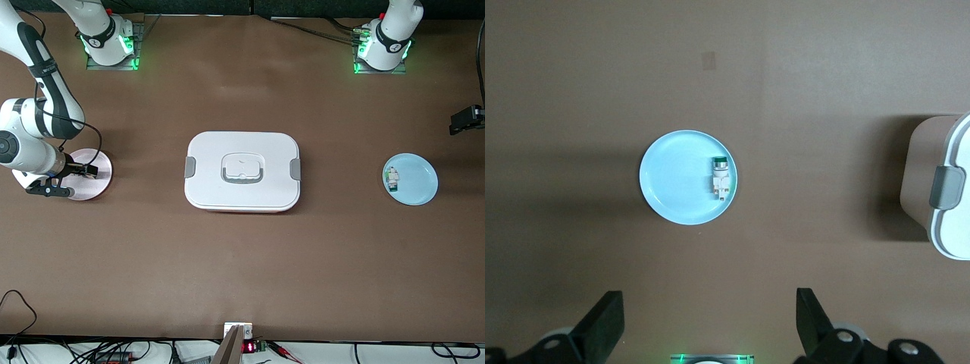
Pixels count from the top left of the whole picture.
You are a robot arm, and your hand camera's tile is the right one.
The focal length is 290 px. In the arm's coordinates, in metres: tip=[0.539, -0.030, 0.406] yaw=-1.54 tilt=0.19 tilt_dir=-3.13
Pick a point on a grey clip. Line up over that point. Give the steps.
Grey clip: pixel (948, 185)
Where the gripper would land: (725, 160)
Gap right in the image ~ 0.328 m
Gap up in the image ~ -0.018 m
Image right, in the arm's axes = (cos(yaw), sin(yaw)) = (cos(-1.54), sin(-1.54)) = (0.031, -1.000)
Image up, in the arm's axes = (-sin(yaw), cos(yaw)) = (1.000, 0.031)
Move = gap right * image right + gap up * image up = 0.328 * (0.031, -1.000) + (-0.018) * (1.000, 0.031) = (-0.008, -0.329) m
New position = tip + move = (0.539, -0.030) + (-0.008, -0.329) = (0.531, -0.359) m
Length of the move = sqrt((-0.008)**2 + (-0.329)**2) = 0.329 m
Lined up to begin with (within 0.02 m)? 0.329 >= 0.02, so no
